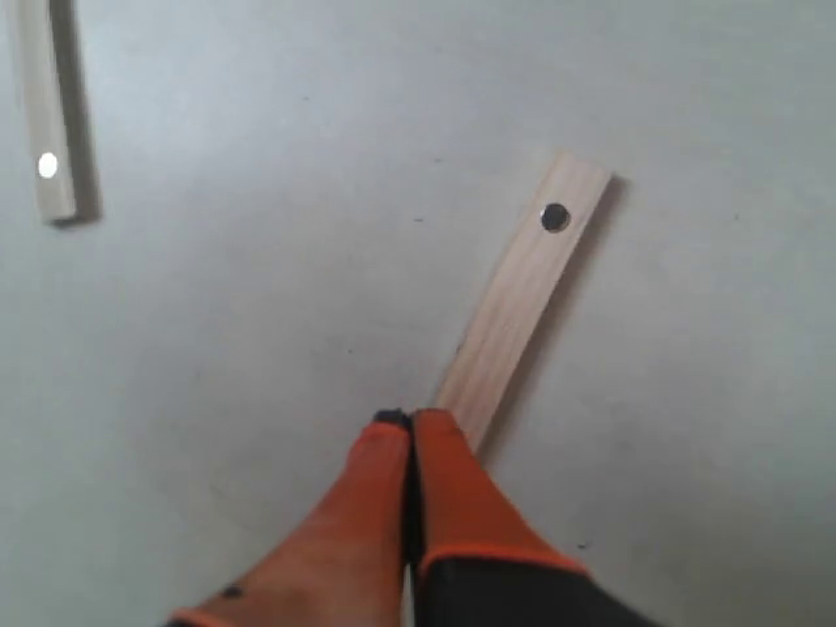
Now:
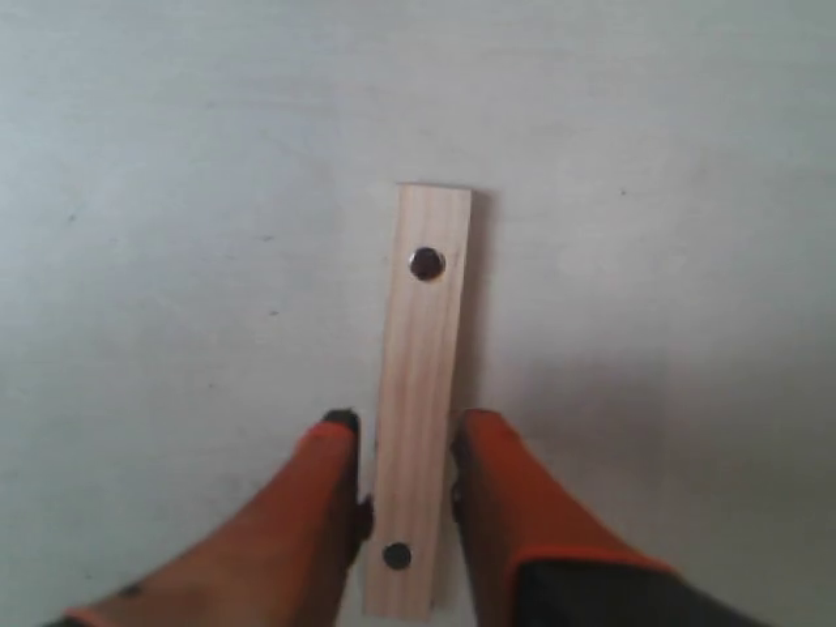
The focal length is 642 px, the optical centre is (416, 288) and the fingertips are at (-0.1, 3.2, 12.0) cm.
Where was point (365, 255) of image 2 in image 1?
[507, 198]
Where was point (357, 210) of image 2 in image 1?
[514, 161]
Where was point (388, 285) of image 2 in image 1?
[517, 226]
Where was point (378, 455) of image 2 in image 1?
[457, 357]
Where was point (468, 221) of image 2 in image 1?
[600, 195]
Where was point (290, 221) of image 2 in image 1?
[459, 153]
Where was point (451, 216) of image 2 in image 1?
[589, 185]
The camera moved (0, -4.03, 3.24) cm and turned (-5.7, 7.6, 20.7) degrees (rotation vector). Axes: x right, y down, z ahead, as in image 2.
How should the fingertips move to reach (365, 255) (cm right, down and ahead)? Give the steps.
Match in image 1: (507, 198)
Lens distortion: small
Corrected for the turn = (507, 198) rotated by (5.7, -7.6, -20.7) degrees = (374, 122)
Shift in y = 122 - 255 = -133 px
Pixels from centre = 122 - 288 = -166 px
Depth = (focal length * move down - pixels from centre * move ahead) / shift = (642 * (-4.03) - (-166) * 3.24) / (-133) = (-2587.26 - (-537.84)) / (-133) = -2049.42 / (-133) = 15.4 cm
Right of the camera = (x - centre x) * depth / focal length = (365 - 416) * 15.4 / 642 = -1.2 cm
Down from the camera = (y - centre y) * depth / focal length = (255 - 288) * 15.4 / 642 = -0.8 cm
From the fingertips = (right, down, depth) - fingertips = (-1.2, -0.8, 15.4) - (-0.1, 3.2, 12.0) = (-1.1, -4.0, 3.4) cm
Between the fingers? no
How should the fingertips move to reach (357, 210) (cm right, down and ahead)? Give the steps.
Match in image 1: (514, 161)
Lens distortion: small
Corrected for the turn = (514, 161) rotated by (5.7, -7.6, -20.7) degrees = (368, 83)
Shift in y = 83 - 210 = -127 px
Pixels from centre = 83 - 288 = -205 px
Depth = (focal length * move down - pixels from centre * move ahead) / shift = (642 * (-4.03) - (-205) * 3.24) / (-127) = (-2587.26 - (-664.2)) / (-127) = -1923.06 / (-127) = 15.1 cm
Right of the camera = (x - centre x) * depth / focal length = (357 - 416) * 15.1 / 642 = -1.4 cm
Down from the camera = (y - centre y) * depth / focal length = (210 - 288) * 15.1 / 642 = -1.8 cm
From the fingertips = (right, down, depth) - fingertips = (-1.4, -1.8, 15.1) - (-0.1, 3.2, 12.0) = (-1.3, -5.0, 3.1) cm
Between the fingers? no
